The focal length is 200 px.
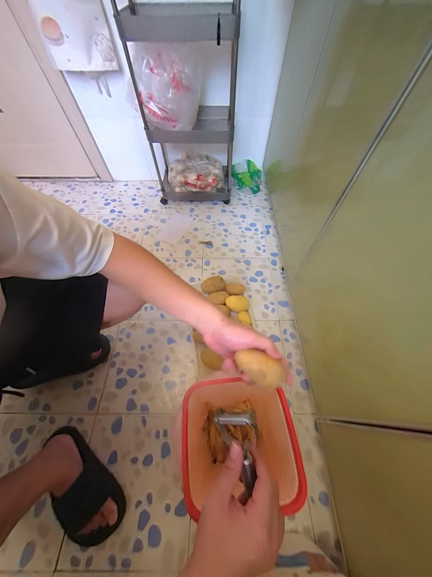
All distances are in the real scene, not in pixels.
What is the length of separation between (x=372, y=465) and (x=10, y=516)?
2.795 ft

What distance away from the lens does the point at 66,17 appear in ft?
2.039

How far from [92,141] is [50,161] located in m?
0.264

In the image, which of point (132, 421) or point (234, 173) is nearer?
point (132, 421)

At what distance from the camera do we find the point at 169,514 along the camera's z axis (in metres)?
0.489

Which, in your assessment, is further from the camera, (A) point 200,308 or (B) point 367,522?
(B) point 367,522

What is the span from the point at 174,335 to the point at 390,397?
0.709 meters

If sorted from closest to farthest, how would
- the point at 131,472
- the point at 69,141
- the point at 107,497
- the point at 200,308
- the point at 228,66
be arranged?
the point at 200,308
the point at 107,497
the point at 131,472
the point at 228,66
the point at 69,141

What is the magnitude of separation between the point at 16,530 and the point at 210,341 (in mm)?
674

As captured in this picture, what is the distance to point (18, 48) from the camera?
73.7 cm

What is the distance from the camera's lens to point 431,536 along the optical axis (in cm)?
45.8

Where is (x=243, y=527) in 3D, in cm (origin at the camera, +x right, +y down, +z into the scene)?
(2.9, 25.2, 20.7)

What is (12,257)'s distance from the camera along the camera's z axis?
24.2cm

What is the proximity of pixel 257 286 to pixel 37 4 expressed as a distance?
1.143m

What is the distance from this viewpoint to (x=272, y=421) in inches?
17.19

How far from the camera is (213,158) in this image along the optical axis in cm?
108.1

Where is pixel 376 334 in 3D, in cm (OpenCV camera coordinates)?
(55.1, 15.8, 67.5)

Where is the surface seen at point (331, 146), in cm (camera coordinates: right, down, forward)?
(60.1, -74.3, 102.7)

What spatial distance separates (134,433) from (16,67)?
143.1cm

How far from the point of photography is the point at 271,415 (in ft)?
1.448

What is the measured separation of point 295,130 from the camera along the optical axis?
1.032 metres

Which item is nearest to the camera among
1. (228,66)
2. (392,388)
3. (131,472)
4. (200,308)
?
(200,308)

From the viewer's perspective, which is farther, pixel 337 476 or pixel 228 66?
pixel 228 66
